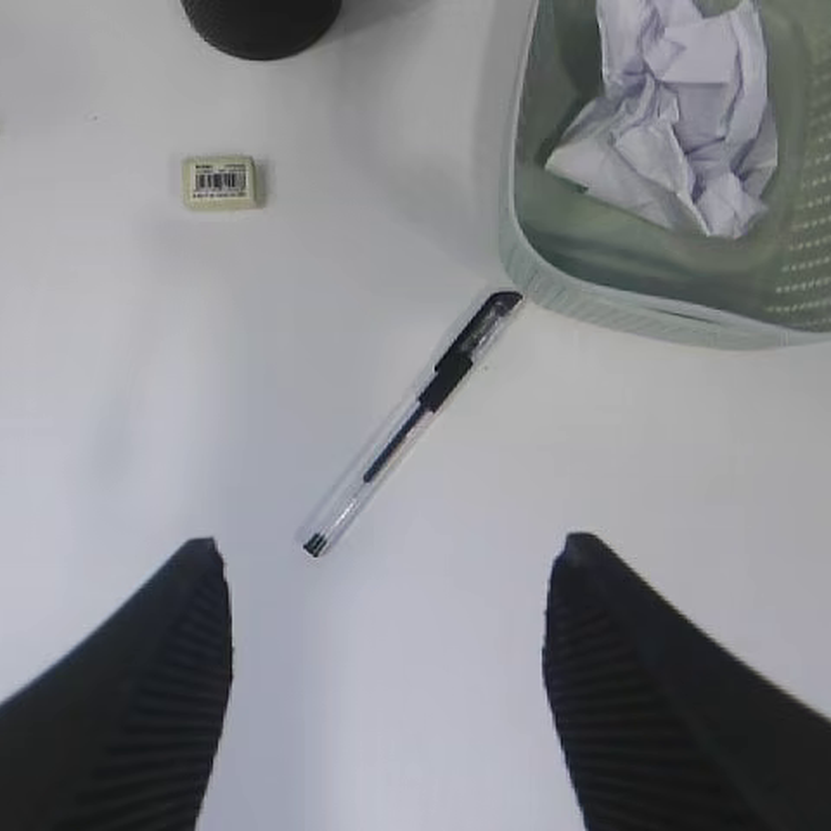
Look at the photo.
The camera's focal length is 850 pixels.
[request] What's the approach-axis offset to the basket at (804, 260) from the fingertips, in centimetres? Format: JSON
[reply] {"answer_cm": 26.7}
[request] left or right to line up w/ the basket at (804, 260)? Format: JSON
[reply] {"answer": "right"}
